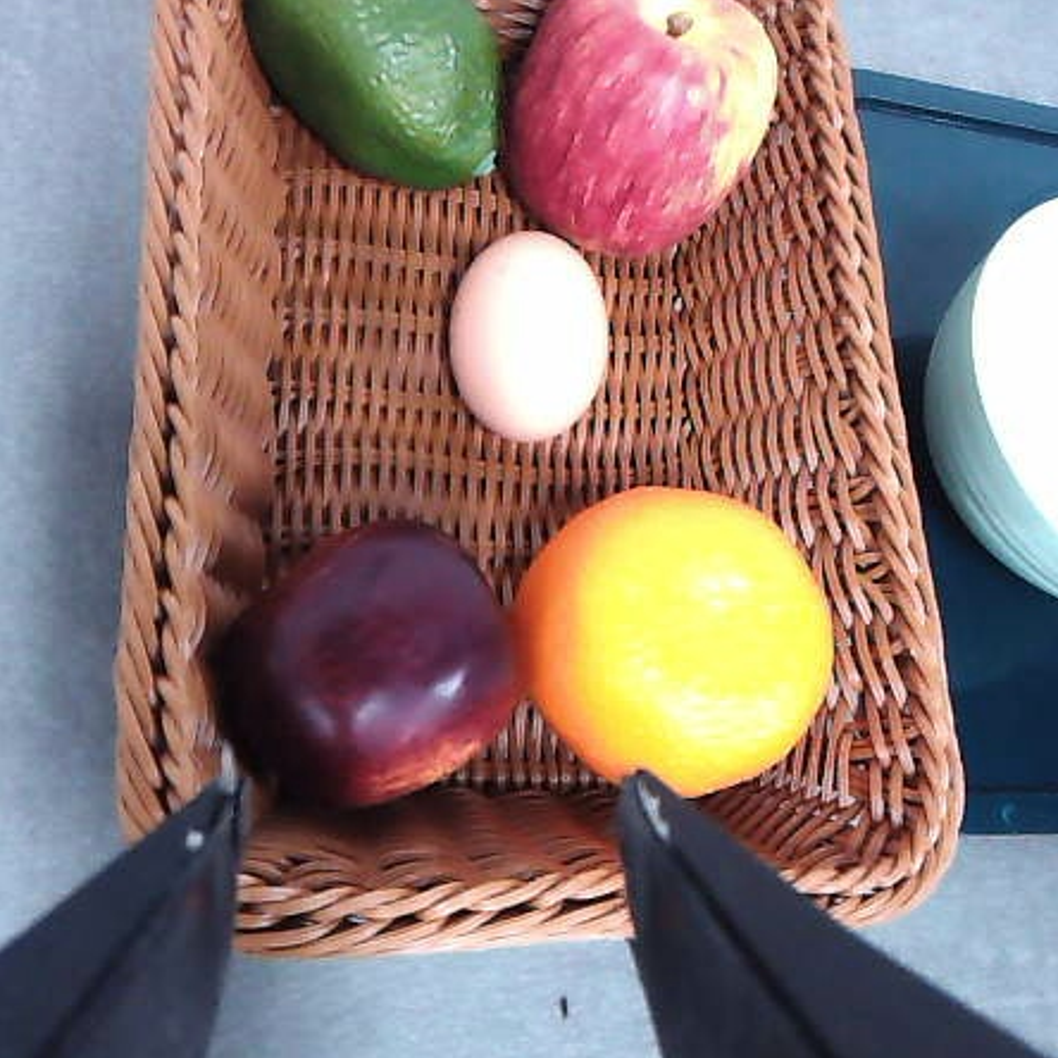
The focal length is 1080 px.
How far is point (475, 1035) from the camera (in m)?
0.282
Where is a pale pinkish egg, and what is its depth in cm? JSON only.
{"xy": [527, 310], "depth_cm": 28.7}
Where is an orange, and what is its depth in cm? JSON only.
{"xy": [670, 613], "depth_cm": 24.8}
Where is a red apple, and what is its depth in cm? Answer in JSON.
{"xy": [644, 84], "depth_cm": 27.8}
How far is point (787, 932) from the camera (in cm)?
9.0
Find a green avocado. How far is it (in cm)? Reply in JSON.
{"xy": [384, 60], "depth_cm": 28.5}
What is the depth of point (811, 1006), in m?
0.079
